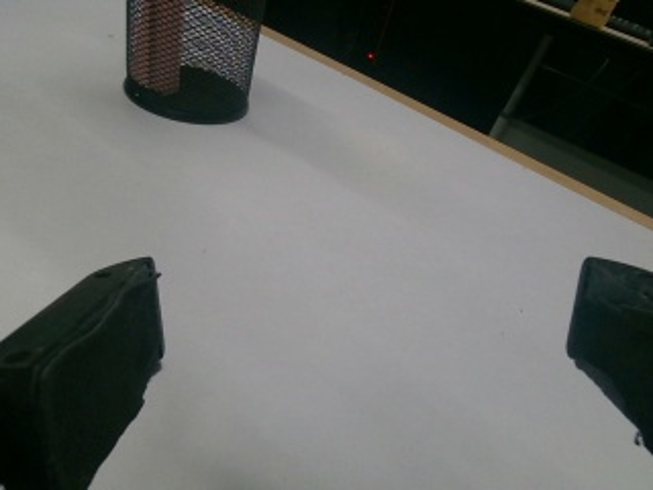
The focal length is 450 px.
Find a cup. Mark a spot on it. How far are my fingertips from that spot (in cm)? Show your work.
Where the fingertips would meet: pixel (362, 270), depth ~ 11.2 cm
Cup: pixel (192, 54), depth ~ 25.9 cm
Ahead = object depth - fingertip depth = 25.9 - 11.2 = 14.7 cm
Right of the fingertips ~ -8.8 cm
Down from the fingertips ~ -11.8 cm
Distance = sqrt(ahead**2 + right**2 + down**2) = sqrt(14.7**2 + (-8.8)**2 + (-11.8)**2) = 20.8 cm
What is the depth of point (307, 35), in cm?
158.0
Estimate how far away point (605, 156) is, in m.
1.513
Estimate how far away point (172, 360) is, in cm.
15.0
